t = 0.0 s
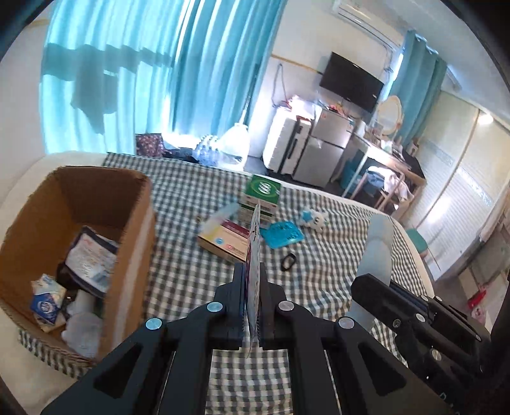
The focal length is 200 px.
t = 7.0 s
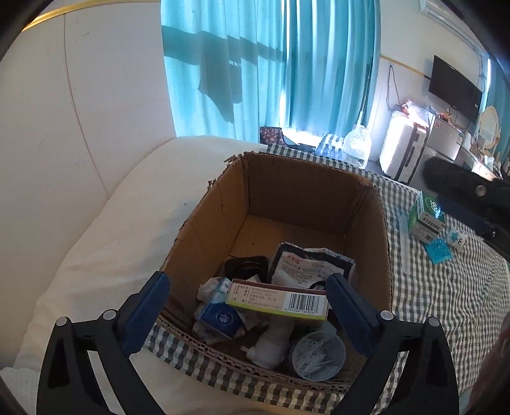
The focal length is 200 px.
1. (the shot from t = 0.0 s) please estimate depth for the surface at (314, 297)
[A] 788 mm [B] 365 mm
[B] 365 mm
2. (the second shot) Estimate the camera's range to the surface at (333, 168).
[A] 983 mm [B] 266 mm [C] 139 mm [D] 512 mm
[B] 266 mm
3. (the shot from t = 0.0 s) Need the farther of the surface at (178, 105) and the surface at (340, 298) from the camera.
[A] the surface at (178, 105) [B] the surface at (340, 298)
[A] the surface at (178, 105)
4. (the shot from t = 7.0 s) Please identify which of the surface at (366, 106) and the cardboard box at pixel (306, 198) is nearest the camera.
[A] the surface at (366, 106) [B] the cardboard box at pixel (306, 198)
[B] the cardboard box at pixel (306, 198)
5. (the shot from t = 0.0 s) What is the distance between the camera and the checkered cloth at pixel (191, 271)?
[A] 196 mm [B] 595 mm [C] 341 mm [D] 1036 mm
[C] 341 mm
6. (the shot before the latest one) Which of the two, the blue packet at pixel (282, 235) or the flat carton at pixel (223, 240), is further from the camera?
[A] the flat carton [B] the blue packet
[B] the blue packet
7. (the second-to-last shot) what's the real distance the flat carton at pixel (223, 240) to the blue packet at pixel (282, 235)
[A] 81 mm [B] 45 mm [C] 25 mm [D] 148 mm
[D] 148 mm
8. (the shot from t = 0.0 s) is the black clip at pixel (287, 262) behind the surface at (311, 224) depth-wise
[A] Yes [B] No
[B] No
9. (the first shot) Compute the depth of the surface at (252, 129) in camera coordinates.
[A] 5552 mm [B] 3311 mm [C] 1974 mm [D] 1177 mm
[C] 1974 mm
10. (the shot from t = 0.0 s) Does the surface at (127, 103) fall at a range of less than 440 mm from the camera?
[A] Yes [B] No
[B] No
